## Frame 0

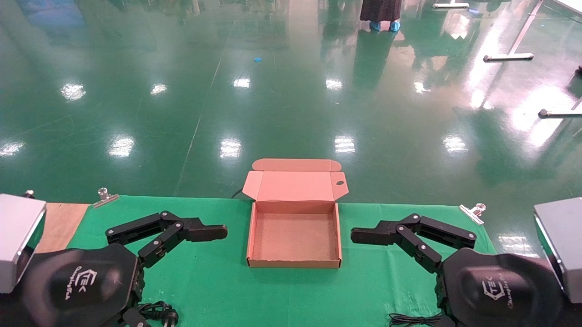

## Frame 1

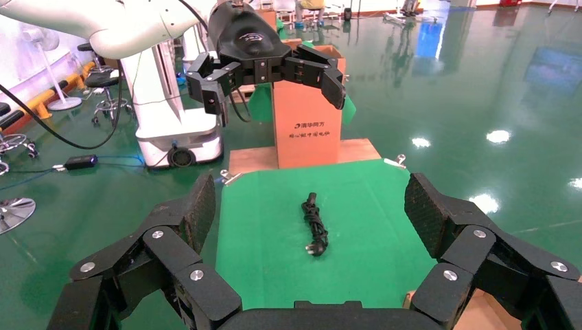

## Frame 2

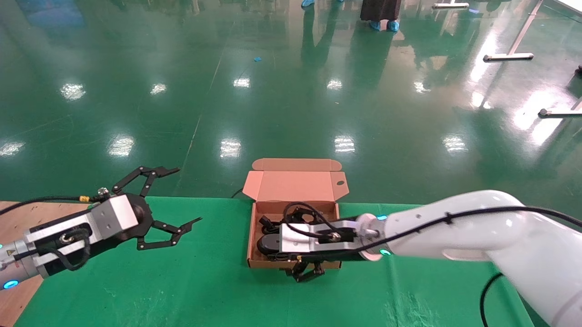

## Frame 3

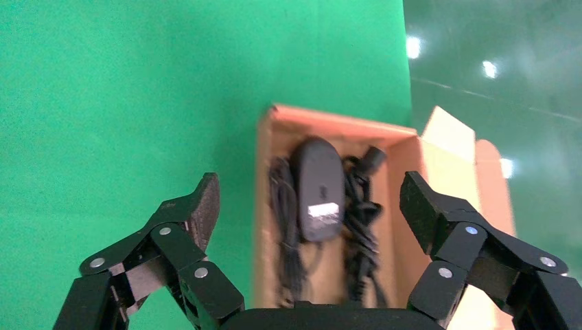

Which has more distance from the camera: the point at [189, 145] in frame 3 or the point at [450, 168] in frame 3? My answer is the point at [450, 168] in frame 3.
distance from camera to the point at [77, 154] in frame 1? The depth is 111.6 cm.
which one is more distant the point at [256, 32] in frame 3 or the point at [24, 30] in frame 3 The point at [256, 32] in frame 3 is the more distant one.
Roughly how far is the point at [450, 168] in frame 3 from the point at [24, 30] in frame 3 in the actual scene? Roughly 47.2 cm in a straight line.
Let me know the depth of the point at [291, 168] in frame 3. Maybe 30.5 cm.
